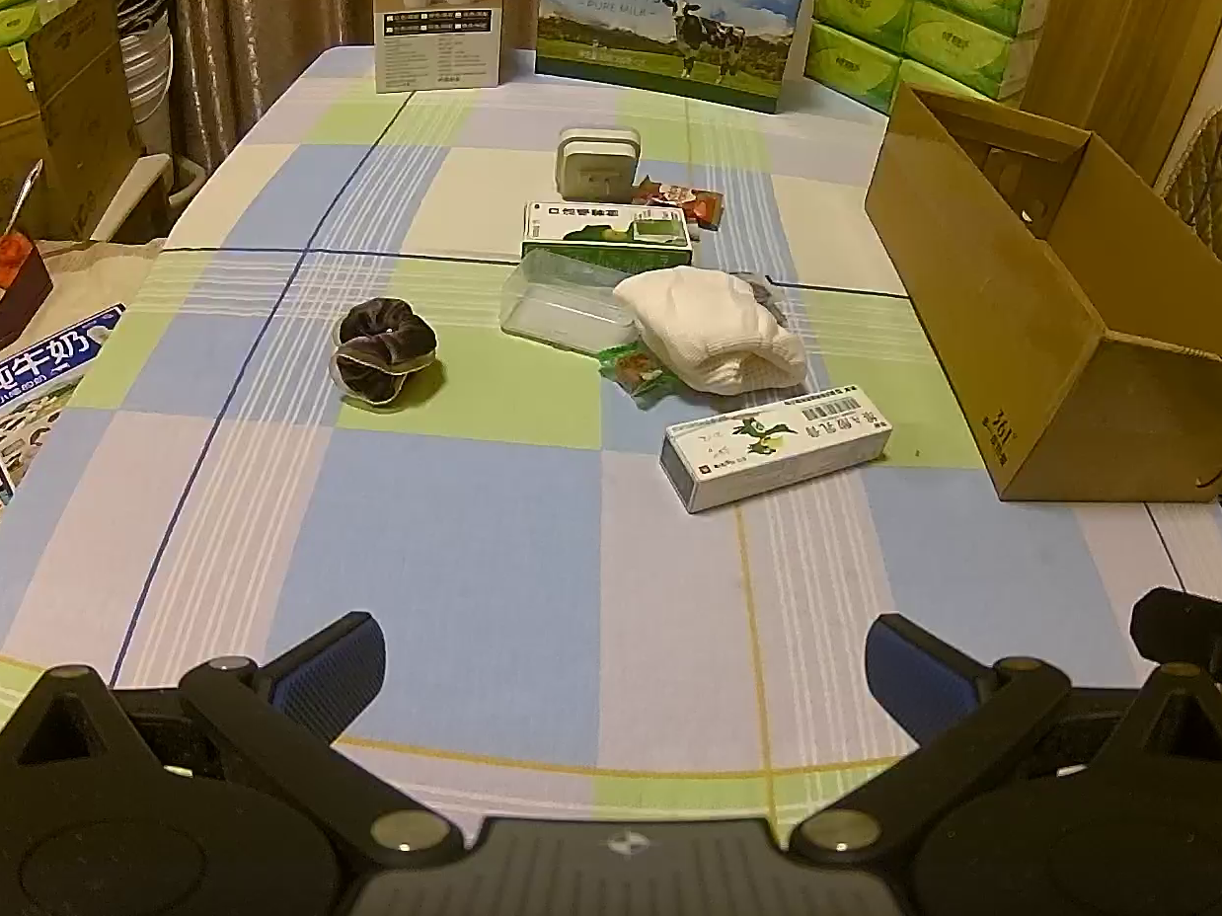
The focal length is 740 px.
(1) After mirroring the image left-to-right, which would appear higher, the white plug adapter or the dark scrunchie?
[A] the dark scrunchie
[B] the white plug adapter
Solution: B
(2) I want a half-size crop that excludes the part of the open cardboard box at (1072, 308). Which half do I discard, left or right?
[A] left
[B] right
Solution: B
